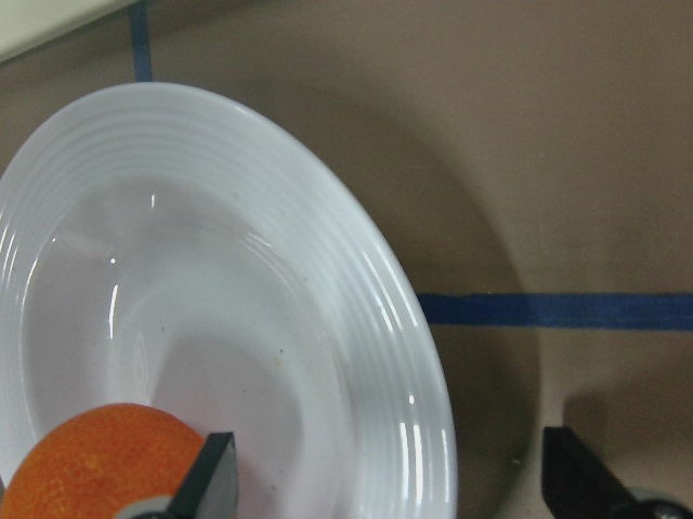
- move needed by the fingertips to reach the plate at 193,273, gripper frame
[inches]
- Expressed in the hand's own frame, the displacement to the plate at 193,273 is 2.8 in to the left, 1.9 in up and 1.5 in forward.
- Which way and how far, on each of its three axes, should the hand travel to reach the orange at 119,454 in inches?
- The gripper-frame move from the fingertips to the orange at 119,454 is 3.4 in to the left, 0.3 in down and 0.2 in forward.
